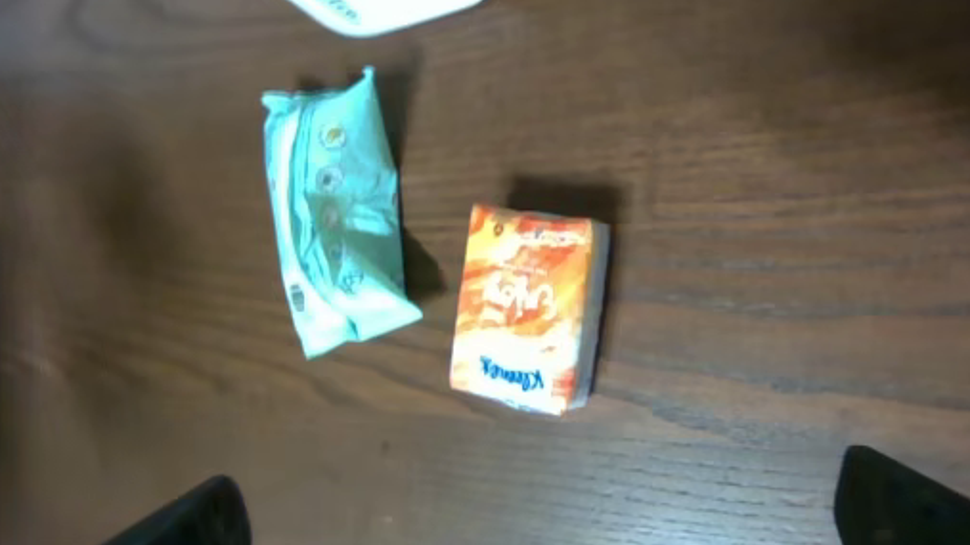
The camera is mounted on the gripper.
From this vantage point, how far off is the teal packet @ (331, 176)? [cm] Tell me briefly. The range from the camera to the teal packet @ (331, 176) is 27.0 cm.
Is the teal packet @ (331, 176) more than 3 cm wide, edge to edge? Yes
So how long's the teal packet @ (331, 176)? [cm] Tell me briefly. The true length of the teal packet @ (331, 176), not its pixel size, is 11.2 cm.
